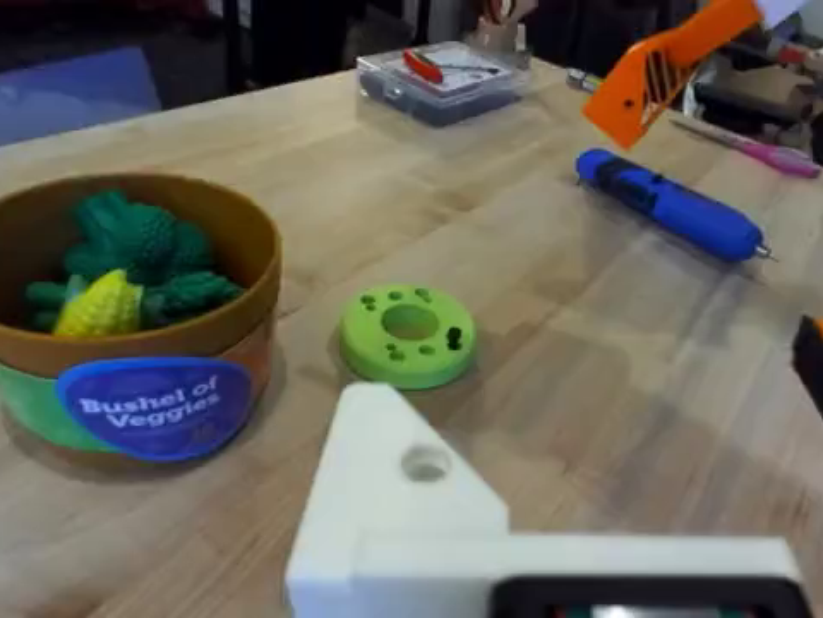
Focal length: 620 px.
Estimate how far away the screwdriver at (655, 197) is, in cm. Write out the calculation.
Actual span ≈ 21.7 cm
Endpoints: (579, 159), (772, 256)
Apparent span = √((772 − 579)² + (256 − 159)²) = 216 px
Distance from the camera = focal length × actual span / apparent span = 620 × 21.7 / 216 = 62.3 cm
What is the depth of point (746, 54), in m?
1.71
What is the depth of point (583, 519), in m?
0.34
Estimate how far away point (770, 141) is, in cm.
139.4
